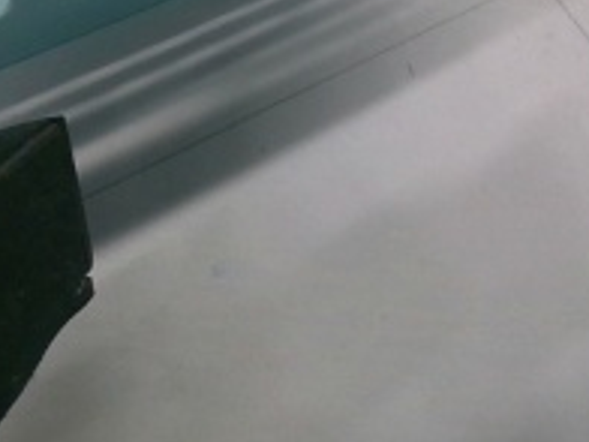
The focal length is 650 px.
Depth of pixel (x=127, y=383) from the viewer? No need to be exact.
approx. 12 cm
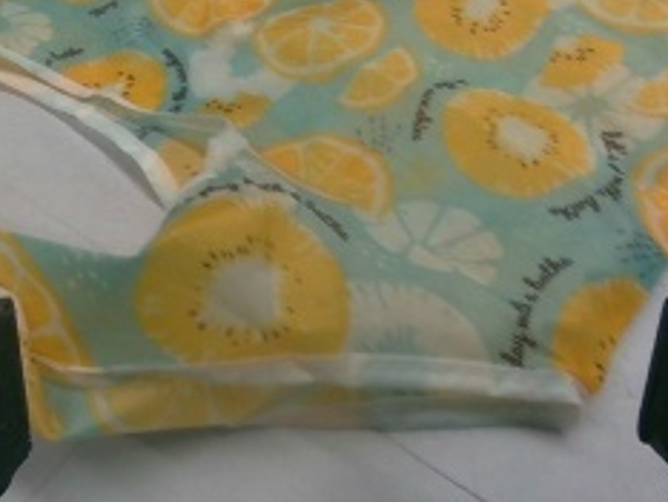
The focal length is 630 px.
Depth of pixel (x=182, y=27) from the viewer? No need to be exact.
approx. 25 cm
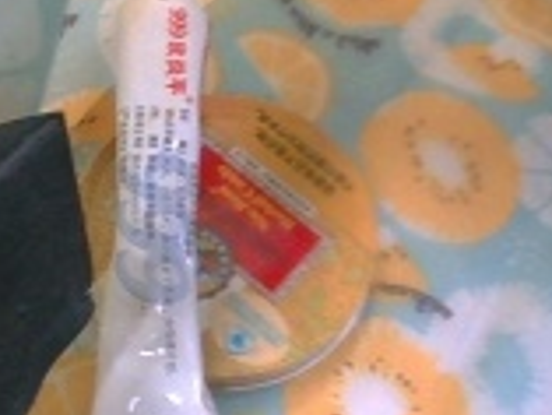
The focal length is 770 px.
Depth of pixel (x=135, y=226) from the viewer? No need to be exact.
approx. 15 cm
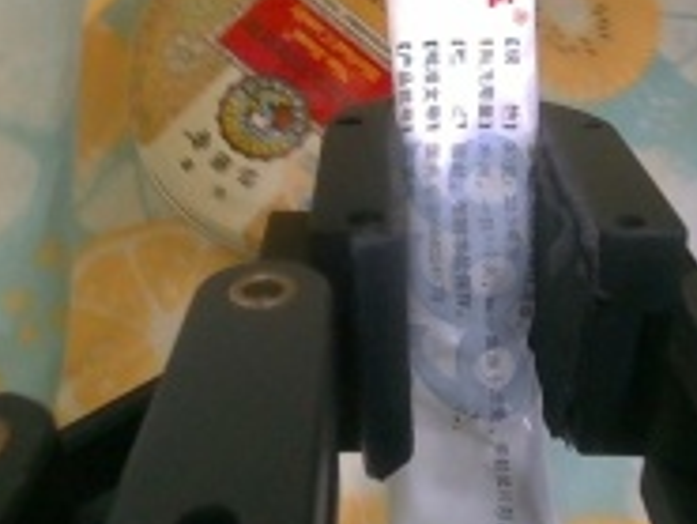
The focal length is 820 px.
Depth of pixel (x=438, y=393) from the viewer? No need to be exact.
approx. 10 cm
